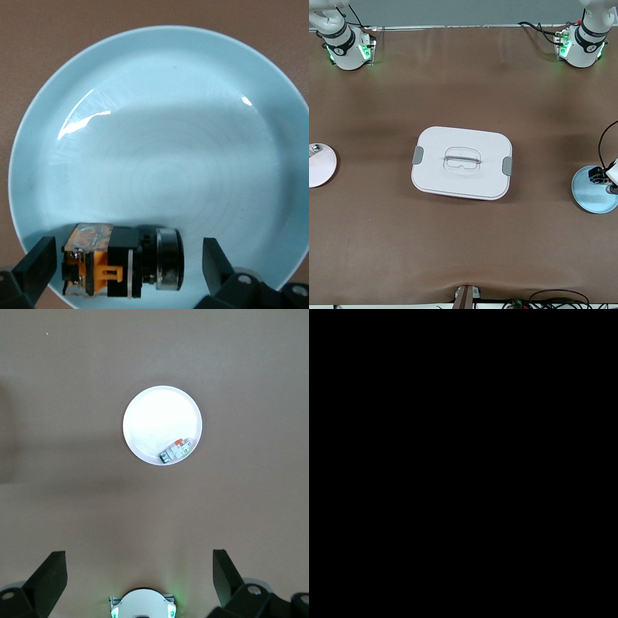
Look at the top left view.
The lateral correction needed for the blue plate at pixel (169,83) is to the right.
